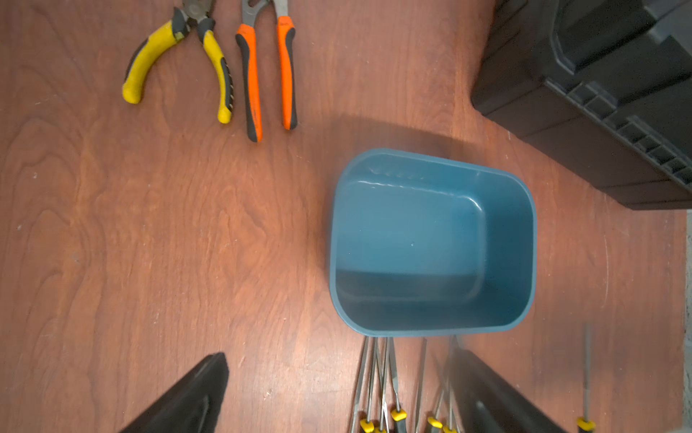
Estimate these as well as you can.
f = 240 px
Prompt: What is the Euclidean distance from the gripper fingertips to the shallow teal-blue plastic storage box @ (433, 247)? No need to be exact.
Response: About 0.25 metres straight-line.

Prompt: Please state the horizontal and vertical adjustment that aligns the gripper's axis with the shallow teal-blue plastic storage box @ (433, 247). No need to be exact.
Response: It's 0.12 metres right and 0.08 metres down in the gripper's frame.

